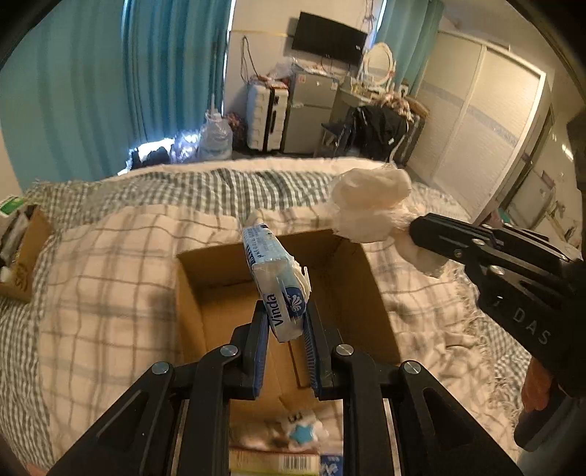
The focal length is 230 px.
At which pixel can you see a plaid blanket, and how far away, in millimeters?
[103, 286], 229 millimeters

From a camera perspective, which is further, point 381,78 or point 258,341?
point 381,78

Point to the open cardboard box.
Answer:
(352,286)

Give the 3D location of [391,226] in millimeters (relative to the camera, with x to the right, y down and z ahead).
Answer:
(67, -15, 129)

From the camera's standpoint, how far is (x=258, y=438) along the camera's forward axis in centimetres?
20.6

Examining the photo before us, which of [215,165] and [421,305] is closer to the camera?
[421,305]

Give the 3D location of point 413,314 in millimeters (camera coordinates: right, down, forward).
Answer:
(209, 104, 313)

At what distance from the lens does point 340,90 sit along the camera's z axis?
1.756 metres

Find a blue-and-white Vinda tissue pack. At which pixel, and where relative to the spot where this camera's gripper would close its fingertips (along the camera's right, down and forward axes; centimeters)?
(275, 282), offset (-0.4, -2.0, -2.5)

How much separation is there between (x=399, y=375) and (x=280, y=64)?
227.6cm

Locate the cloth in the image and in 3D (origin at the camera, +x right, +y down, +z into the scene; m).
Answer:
[370, 204], at (0.056, -0.030, 0.137)

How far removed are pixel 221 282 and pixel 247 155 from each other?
176.7 cm

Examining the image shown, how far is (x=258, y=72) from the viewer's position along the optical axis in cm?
157.4

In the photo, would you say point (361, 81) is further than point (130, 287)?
Yes

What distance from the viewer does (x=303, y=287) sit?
4.32 inches

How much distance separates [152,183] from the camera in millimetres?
402

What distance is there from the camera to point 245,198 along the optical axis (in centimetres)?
44.5

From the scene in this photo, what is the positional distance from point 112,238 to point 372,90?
245.0 cm

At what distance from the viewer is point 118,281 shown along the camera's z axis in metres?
0.242

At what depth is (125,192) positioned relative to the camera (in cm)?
37.8

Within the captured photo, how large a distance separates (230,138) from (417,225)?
1674 mm
